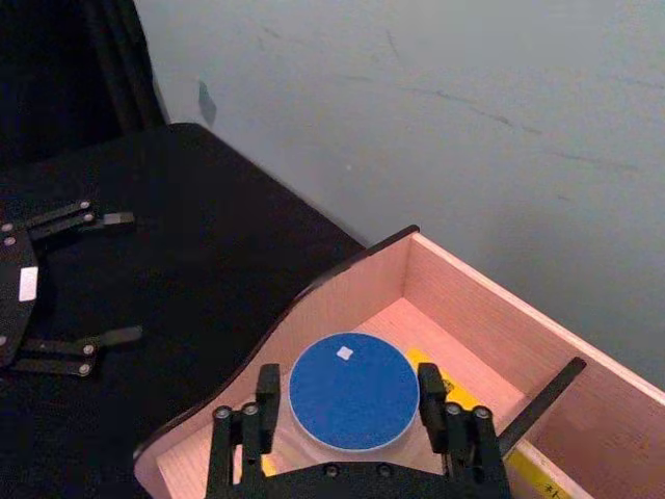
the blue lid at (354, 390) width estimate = 4.5 cm
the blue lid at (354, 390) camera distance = 14.3 cm
